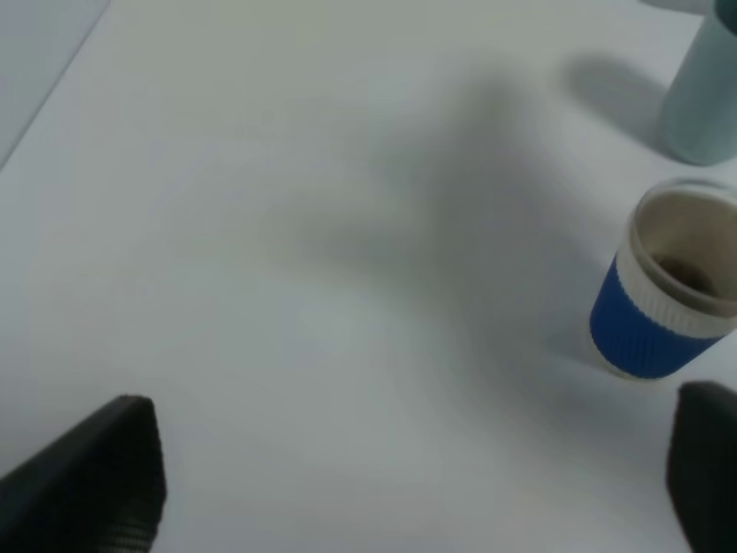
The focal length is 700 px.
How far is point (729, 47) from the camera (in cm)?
45.6
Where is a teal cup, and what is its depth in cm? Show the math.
Position in the image: (699, 108)
Endpoints: (698, 32), (698, 164)
Span in the image = 164 - 32 = 132 px
Physical span ≈ 9.9 cm
Distance from the camera = focal length · physical span / span in the image = 700 · 9.9 / 132 = 52.5 cm
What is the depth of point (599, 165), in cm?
53.9
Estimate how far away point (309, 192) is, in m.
0.521
